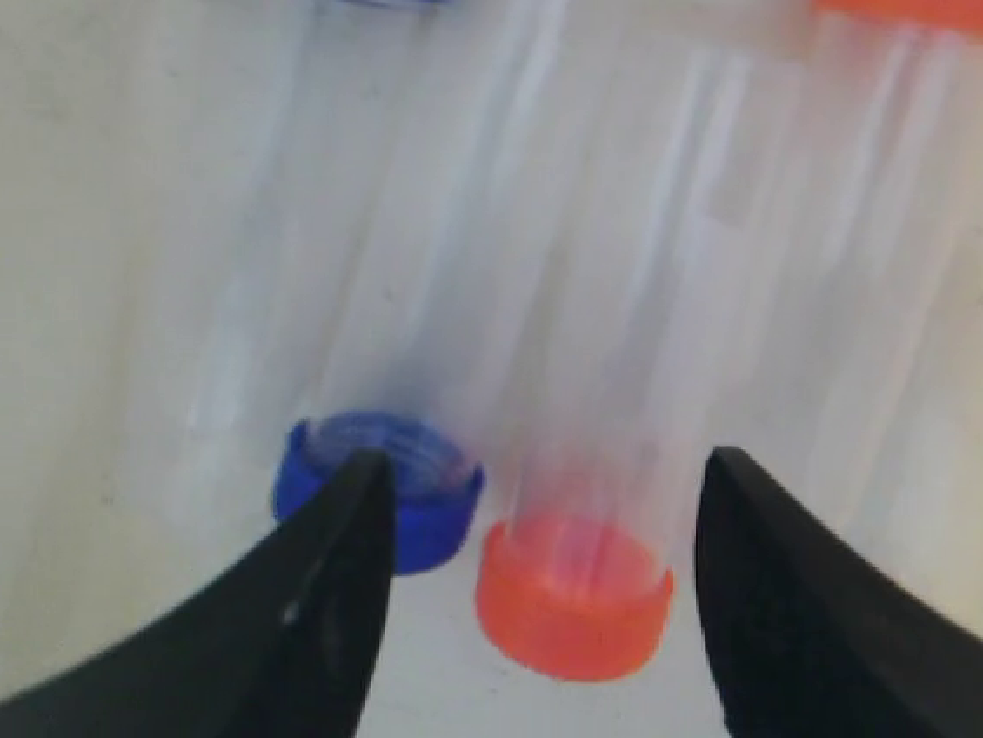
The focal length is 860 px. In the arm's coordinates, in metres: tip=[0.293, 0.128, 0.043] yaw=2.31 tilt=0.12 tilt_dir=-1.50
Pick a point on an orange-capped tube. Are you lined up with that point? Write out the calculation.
Orange-capped tube: at (571, 597)
Where the gripper would land: (570, 381)
Offset right in the image ~ 0.002 m
Offset up in the image ~ -0.029 m
Image right, in the arm's axes = (cos(yaw), sin(yaw)) = (cos(2.31), sin(2.31)) = (-0.674, 0.739)
Image up, in the arm's axes = (-sin(yaw), cos(yaw)) = (-0.739, -0.674)
Move = offset right * image right + offset up * image up = 0.002 * (-0.674, 0.739) + (-0.029) * (-0.739, -0.674) = (0.020, 0.021) m
Target = tip + move = (0.293, 0.128) + (0.020, 0.021) = (0.313, 0.149) m
Length of the move = sqrt(0.020**2 + 0.021**2) = 0.029 m
Lined up (within 0.02 m)? 0.029 >= 0.02, so no
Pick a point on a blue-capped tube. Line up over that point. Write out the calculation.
Blue-capped tube: at (413, 503)
Where the gripper would land: (570, 381)
Offset right in the image ~ -0.024 m
Offset up in the image ~ -0.012 m
Image right, in the arm's axes = (cos(yaw), sin(yaw)) = (cos(2.31), sin(2.31)) = (-0.674, 0.739)
Image up, in the arm's axes = (-sin(yaw), cos(yaw)) = (-0.739, -0.674)
Move = offset right * image right + offset up * image up = -0.024 * (-0.674, 0.739) + (-0.012) * (-0.739, -0.674) = (0.025, -0.010) m
Target = tip + move = (0.293, 0.128) + (0.025, -0.010) = (0.318, 0.118) m
Length of the move = sqrt(0.025**2 + (-0.010)**2) = 0.027 m
Already lined up (within 0.02 m)? 0.027 >= 0.02, so no
